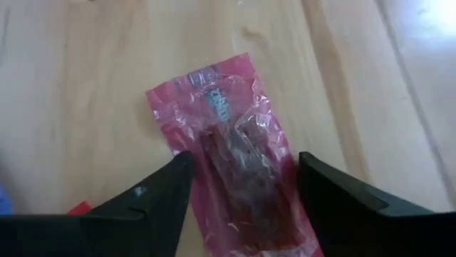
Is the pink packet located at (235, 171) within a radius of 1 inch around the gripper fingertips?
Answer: Yep.
